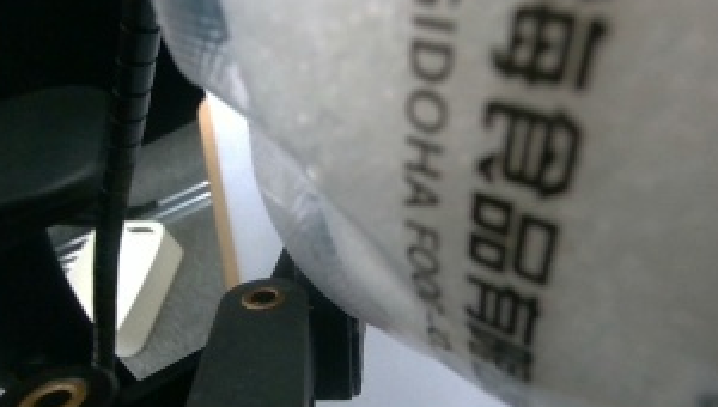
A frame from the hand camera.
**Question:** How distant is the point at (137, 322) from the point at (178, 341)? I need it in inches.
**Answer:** Close to 3.4 in.

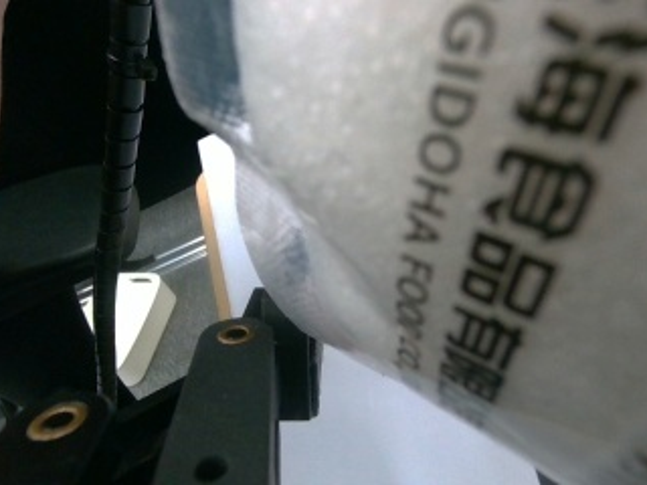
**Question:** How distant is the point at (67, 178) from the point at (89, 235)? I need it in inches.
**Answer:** Close to 2.4 in.

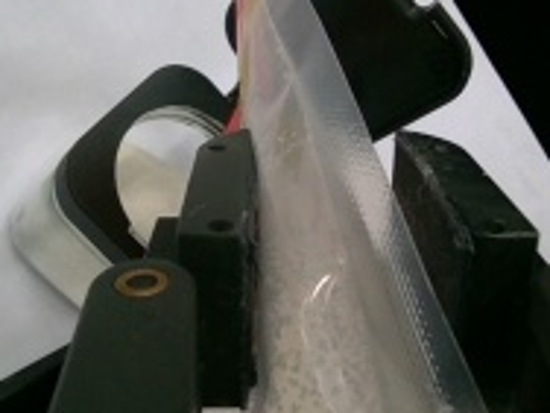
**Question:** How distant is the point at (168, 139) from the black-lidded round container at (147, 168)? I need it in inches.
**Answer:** Close to 0.8 in.

